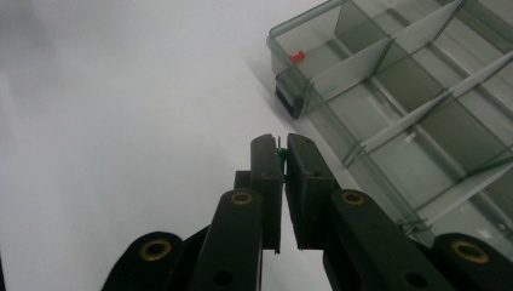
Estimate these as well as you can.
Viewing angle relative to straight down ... 22°
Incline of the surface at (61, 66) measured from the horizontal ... 0°
